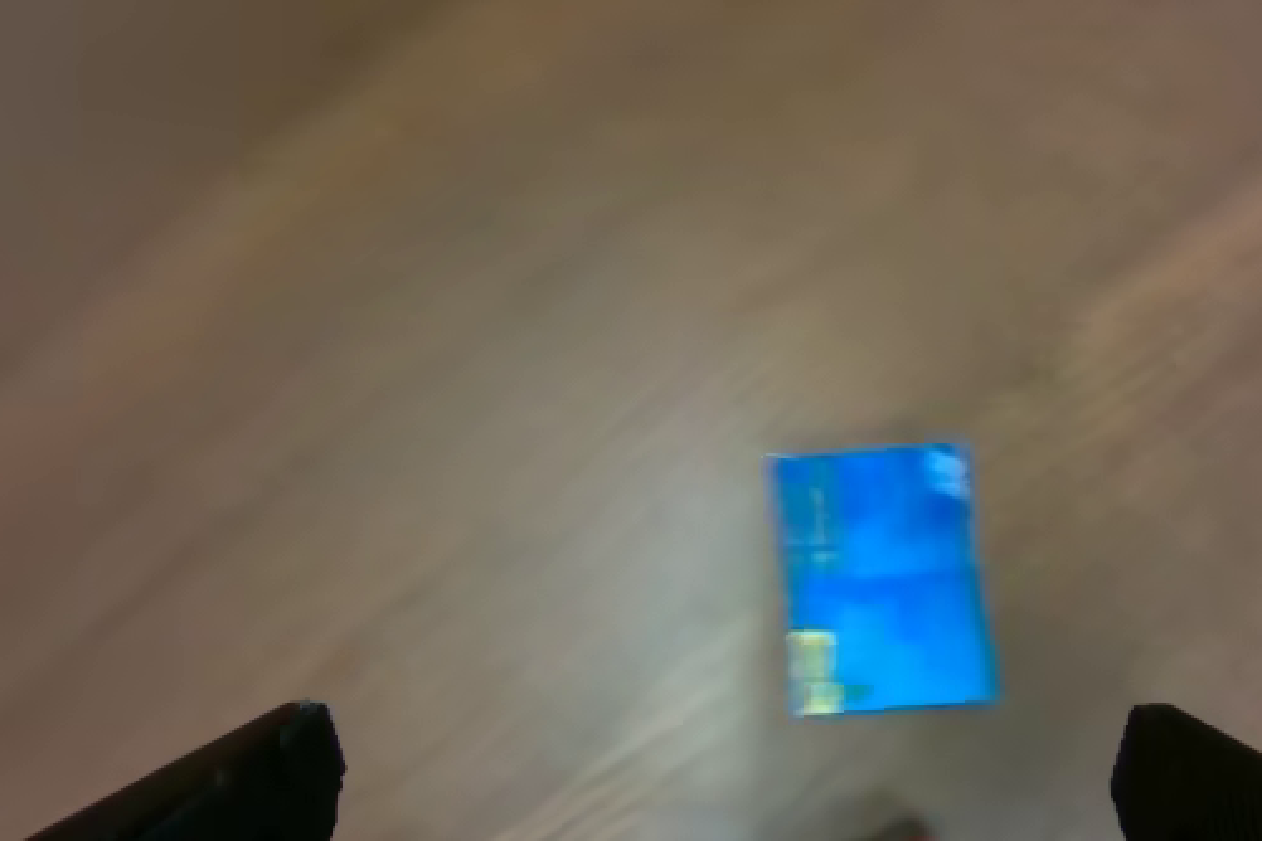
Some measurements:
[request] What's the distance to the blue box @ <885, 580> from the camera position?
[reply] 353 millimetres
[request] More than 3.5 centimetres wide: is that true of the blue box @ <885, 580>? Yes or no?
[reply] yes
